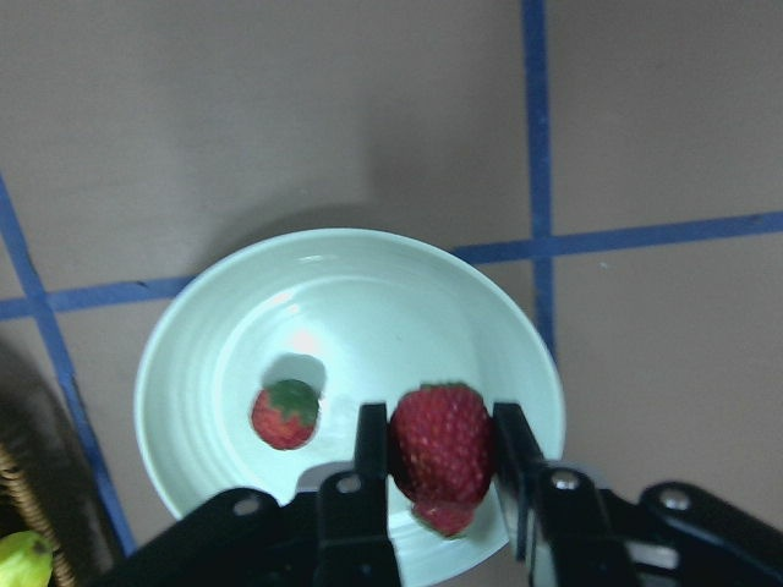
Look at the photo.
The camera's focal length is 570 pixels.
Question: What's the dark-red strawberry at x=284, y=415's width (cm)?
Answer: ~2.9 cm

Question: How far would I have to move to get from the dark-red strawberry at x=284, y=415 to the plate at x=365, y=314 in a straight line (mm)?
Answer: ~58 mm

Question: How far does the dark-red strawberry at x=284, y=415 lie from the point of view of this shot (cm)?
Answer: ~25.7 cm

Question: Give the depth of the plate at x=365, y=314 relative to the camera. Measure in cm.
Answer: ~27.0 cm

